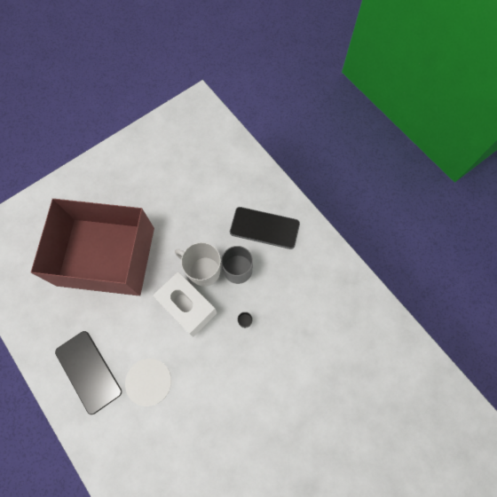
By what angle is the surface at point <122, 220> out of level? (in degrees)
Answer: 90
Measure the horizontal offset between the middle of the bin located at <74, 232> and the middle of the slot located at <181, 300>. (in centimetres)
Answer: 21
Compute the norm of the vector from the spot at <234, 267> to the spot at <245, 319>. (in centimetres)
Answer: 12
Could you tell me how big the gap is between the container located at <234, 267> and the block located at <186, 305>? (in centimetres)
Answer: 7
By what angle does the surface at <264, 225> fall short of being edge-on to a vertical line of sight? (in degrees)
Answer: 90
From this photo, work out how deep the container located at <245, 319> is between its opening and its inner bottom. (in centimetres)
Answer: 2
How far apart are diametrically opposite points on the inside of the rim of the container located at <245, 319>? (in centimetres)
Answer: 3
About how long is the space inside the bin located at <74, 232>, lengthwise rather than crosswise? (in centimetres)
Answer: 18
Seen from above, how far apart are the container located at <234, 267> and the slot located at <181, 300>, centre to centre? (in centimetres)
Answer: 14
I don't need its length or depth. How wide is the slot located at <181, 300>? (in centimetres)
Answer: 3
